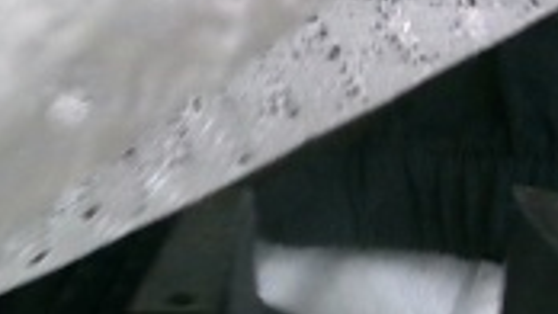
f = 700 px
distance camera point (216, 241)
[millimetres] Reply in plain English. Point (216, 241) is at a depth of 86 millimetres.
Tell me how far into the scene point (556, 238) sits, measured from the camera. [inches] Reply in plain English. From the lens, point (556, 238) is about 3.2 inches away.
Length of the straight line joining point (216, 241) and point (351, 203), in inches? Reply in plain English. Measured point to point, point (216, 241) and point (351, 203) are 2.6 inches apart.
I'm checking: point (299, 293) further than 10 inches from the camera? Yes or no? no
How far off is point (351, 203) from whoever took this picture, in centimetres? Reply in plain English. The estimated depth of point (351, 203) from the camera is 14.8 centimetres.
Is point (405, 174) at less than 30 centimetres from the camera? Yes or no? yes
